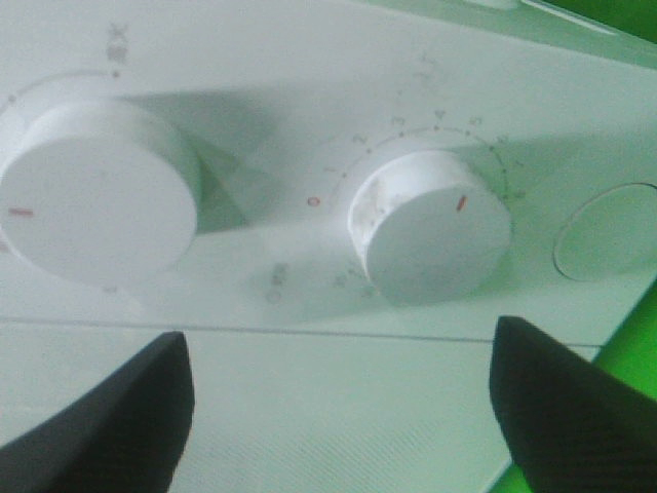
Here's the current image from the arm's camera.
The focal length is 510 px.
> Quick one: the point at x=302, y=240 or the point at x=379, y=442, which is farther out from the camera?
the point at x=379, y=442
> the point at x=158, y=65 or the point at x=619, y=186 nearer to camera
the point at x=158, y=65
> Estimate depth: the point at x=221, y=255.
approx. 0.135 m
> Please tell me the depth of the point at x=492, y=317 as seen from the camera.
approx. 0.164 m
